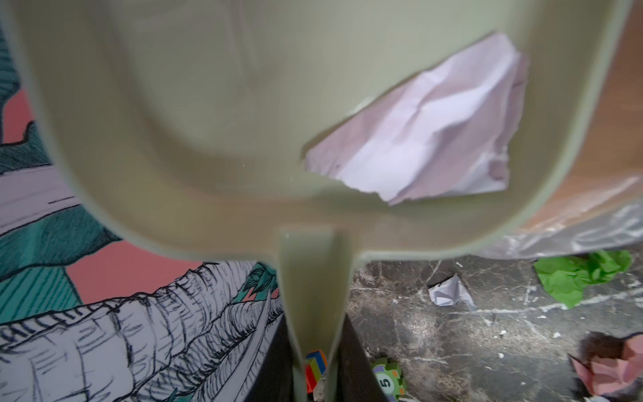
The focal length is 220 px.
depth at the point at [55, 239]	8.6 inches
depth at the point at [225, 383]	14.0 inches
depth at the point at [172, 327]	11.8 inches
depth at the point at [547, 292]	11.3 inches
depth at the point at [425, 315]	14.2 inches
